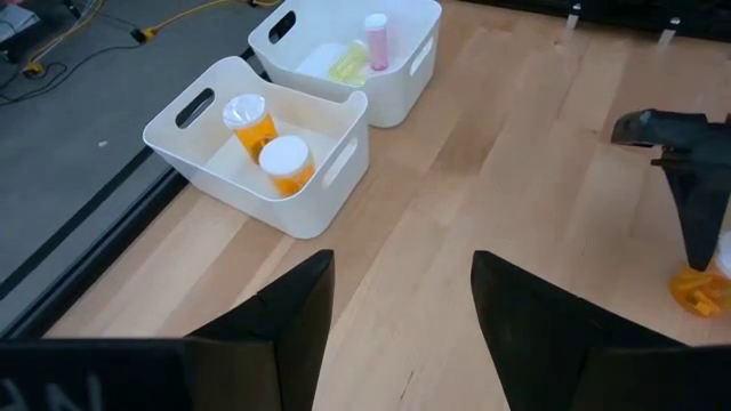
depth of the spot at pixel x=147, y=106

2.028 m

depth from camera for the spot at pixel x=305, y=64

0.514 m

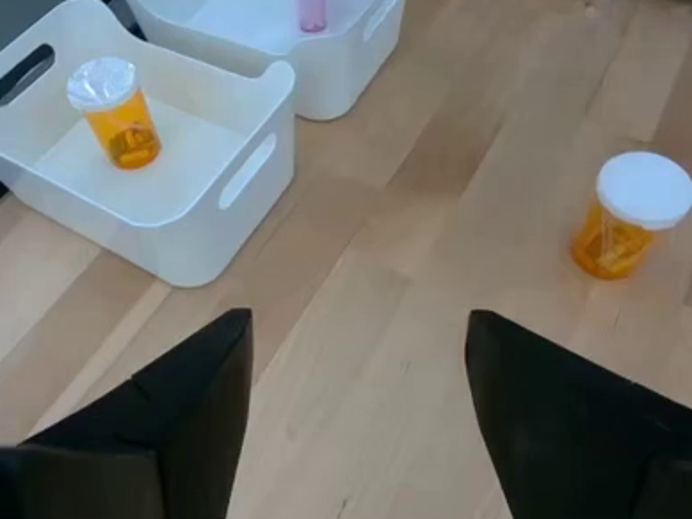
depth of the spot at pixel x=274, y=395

0.320 m

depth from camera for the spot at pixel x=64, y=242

0.378 m

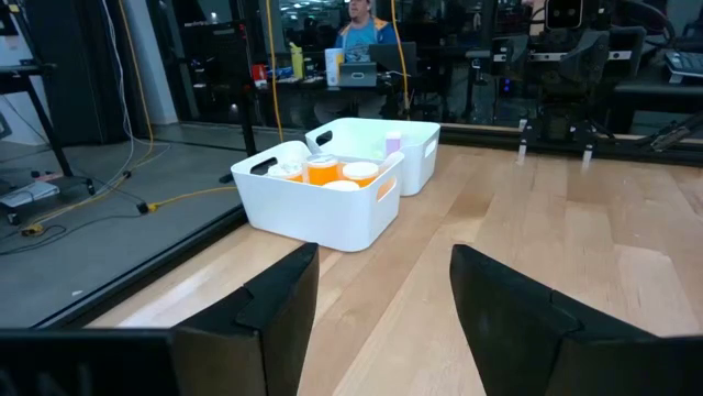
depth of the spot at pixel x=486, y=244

0.409 m

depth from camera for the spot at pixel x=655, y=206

0.466 m

